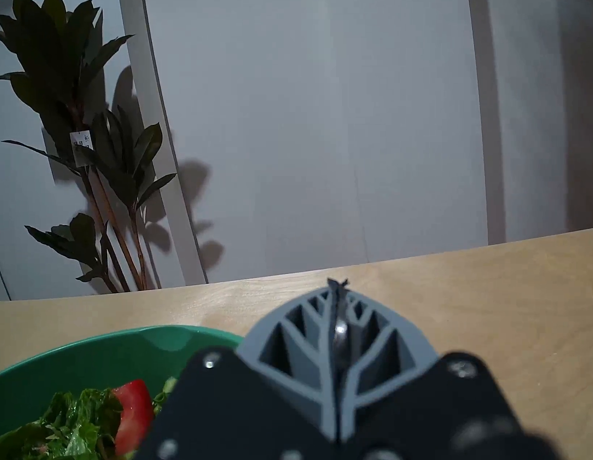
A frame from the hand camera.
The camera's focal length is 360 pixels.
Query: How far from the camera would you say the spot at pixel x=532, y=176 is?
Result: 141.3 centimetres
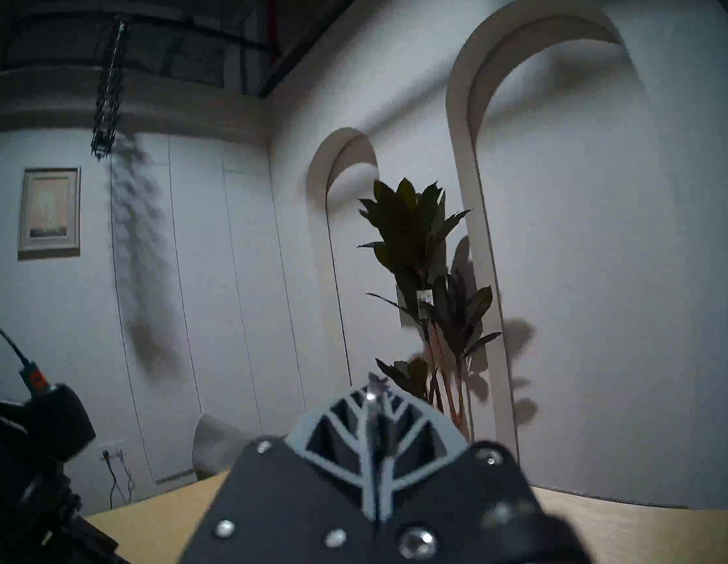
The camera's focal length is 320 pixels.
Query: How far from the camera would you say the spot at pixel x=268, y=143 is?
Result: 277.5 centimetres
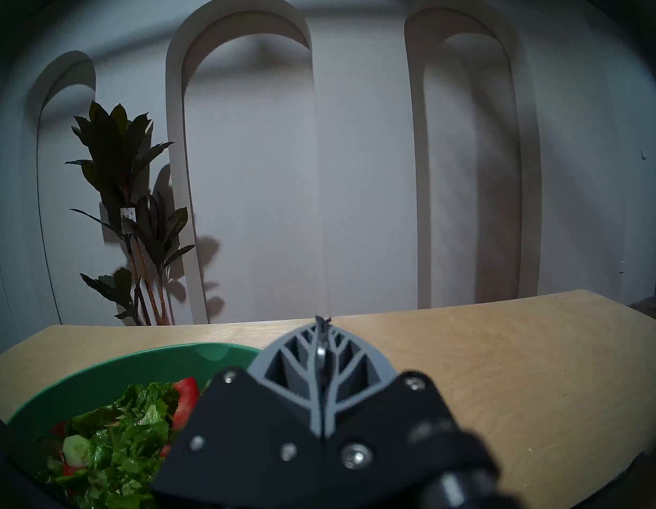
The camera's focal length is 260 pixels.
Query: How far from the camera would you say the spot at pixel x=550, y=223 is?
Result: 139.5 centimetres
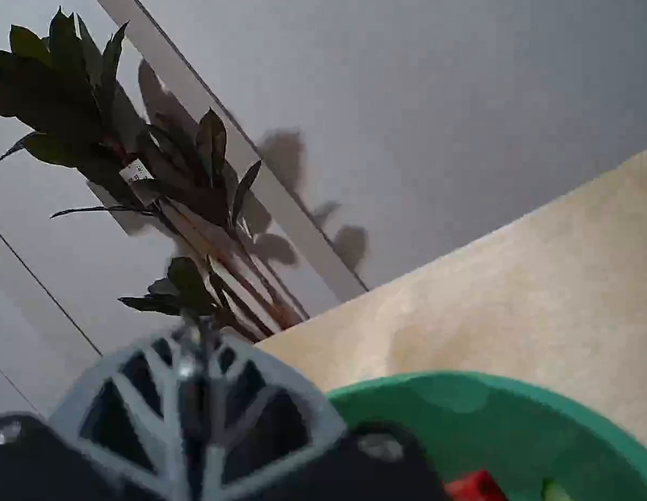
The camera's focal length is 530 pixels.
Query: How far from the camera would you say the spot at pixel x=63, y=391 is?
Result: 224.0 centimetres
